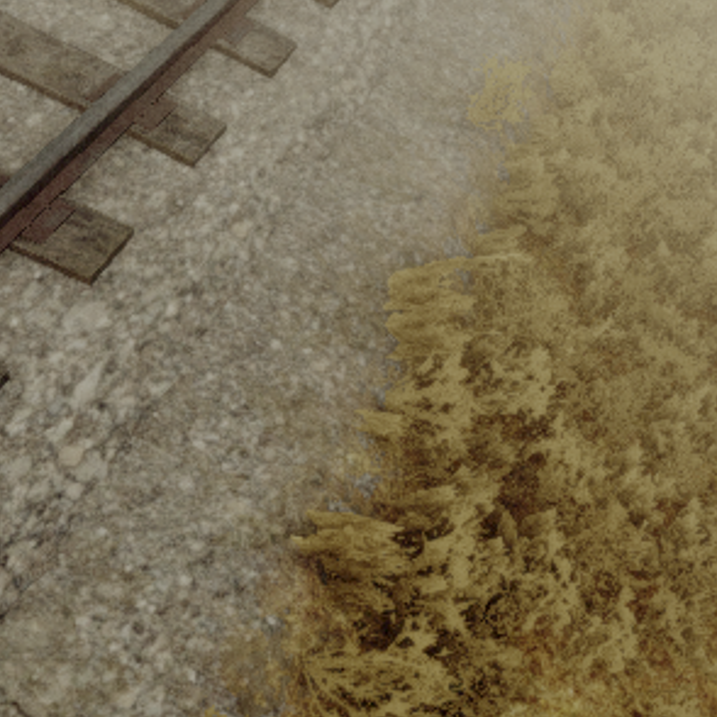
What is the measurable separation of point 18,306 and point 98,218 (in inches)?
26.4

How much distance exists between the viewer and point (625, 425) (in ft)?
18.6

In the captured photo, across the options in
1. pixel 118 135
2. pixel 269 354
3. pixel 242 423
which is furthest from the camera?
pixel 118 135

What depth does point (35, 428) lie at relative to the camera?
3.97 metres

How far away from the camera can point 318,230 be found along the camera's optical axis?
17.3 ft

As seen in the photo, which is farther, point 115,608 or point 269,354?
point 269,354

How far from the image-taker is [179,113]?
527cm

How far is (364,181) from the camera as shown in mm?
5655

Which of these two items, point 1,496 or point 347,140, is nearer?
point 1,496

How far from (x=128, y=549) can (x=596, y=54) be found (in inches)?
282

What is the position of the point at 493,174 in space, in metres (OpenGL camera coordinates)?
(1.12, 1.46, -6.33)

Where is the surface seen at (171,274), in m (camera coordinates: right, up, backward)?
(-0.97, 0.44, -4.67)

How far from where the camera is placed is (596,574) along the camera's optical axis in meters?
4.59

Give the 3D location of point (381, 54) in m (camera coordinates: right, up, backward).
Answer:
(0.24, 2.35, -6.46)

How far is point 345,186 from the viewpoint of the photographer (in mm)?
5578

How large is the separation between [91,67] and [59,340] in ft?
6.47

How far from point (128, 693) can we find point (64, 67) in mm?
3653

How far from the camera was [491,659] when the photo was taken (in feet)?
12.9

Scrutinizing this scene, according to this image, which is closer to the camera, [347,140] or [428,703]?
[428,703]

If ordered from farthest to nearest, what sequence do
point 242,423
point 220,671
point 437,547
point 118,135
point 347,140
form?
point 347,140, point 118,135, point 242,423, point 437,547, point 220,671

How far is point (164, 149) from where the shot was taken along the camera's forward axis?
5101 mm

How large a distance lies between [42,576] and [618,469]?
3460 millimetres

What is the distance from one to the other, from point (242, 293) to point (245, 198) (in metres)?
0.66
